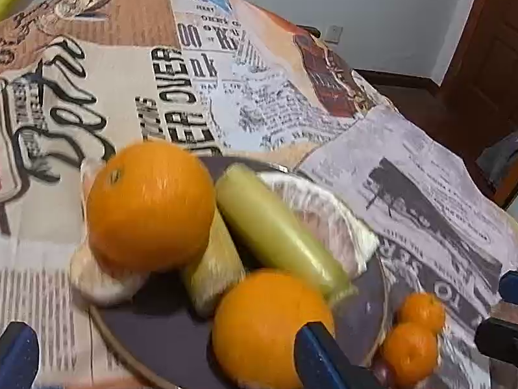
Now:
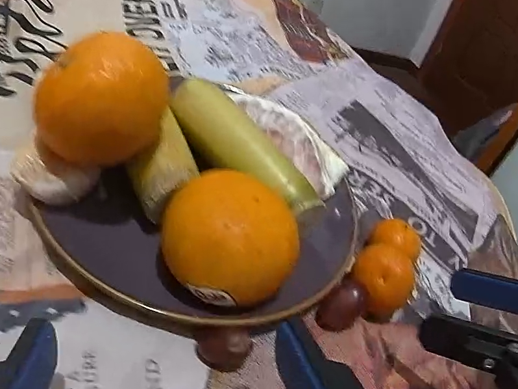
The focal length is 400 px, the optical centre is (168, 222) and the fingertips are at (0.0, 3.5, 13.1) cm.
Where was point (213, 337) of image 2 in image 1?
out of view
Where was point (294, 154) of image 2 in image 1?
[329, 237]
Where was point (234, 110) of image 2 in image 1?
[274, 200]
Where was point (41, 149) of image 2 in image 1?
[96, 254]
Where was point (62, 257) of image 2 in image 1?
[122, 353]
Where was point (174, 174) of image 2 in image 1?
[222, 276]
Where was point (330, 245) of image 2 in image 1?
[362, 330]
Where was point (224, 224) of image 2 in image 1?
[269, 331]
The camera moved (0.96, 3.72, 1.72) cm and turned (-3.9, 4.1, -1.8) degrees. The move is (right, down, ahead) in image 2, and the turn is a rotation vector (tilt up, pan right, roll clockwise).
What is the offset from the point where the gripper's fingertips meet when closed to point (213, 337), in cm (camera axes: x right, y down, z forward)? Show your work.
Same point in image 1: out of view, so can't triangulate
Estimated depth ≈ 16.1 cm
Right of the camera ≈ 1.9 cm
Down from the camera ≈ 4.8 cm
Offset = (right, down, depth) - fingertips = (1.9, 4.8, 16.1) - (0.0, 3.5, 13.1) = (1.9, 1.3, 3.0) cm
If I closed now, would that point be between the fingertips? no
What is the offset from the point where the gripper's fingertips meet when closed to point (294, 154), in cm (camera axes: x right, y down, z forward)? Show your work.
Same point in image 1: (329, 237)
Lens distortion: small
Without the rotation = (329, 237) rotated by (3.9, -4.1, 1.8) degrees = (296, 214)
Shift in y = 214 - 154 = 60 px
Pixels from centre = 214 - 222 = -8 px
Depth = (focal length * move down - pixels from centre * move ahead) / shift = (400 * 3.72 - (-8) * 1.72) / 60 = (1488 - (-13.76)) / 60 = 1501.76 / 60 = 25.0 cm
Right of the camera ≈ 8.2 cm
Down from the camera ≈ -4.4 cm
Offset = (right, down, depth) - fingertips = (8.2, -4.4, 25.0) - (0.0, 3.5, 13.1) = (8.2, -7.9, 11.9) cm
If I closed now, would that point be between the fingertips? no
